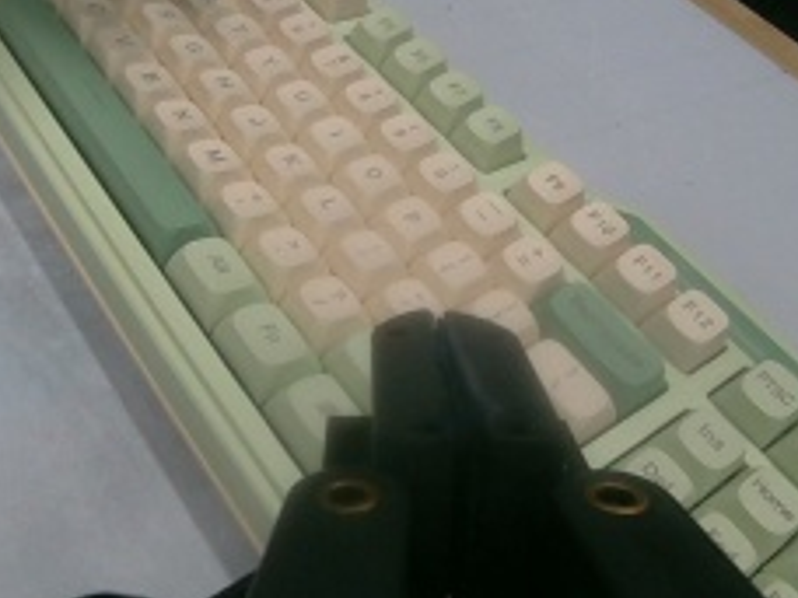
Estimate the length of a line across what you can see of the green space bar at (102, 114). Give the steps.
Actual size ≈ 1.7 cm
Edges: (70, 138), (121, 102)
Apparent size = √((121 - 70)² + (138 - 102)²) = 62 px
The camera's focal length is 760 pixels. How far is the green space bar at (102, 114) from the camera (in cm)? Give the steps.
Distance = focal length · actual size / apparent size = 760 · 1.7 / 62 = 20.8 cm
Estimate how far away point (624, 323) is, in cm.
19.8
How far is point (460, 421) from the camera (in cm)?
8.7
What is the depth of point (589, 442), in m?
0.18
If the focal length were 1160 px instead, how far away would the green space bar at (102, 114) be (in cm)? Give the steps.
Distance = focal length · actual size / apparent size = 1160 · 1.7 / 62 = 31.8 cm
